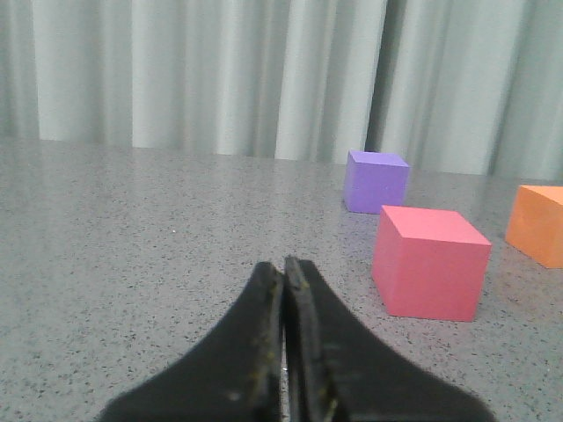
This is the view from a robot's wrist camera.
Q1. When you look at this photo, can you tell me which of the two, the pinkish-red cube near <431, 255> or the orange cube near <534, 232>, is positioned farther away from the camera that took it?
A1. The orange cube sits farther back.

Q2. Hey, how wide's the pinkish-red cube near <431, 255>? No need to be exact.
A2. Maybe 83 mm.

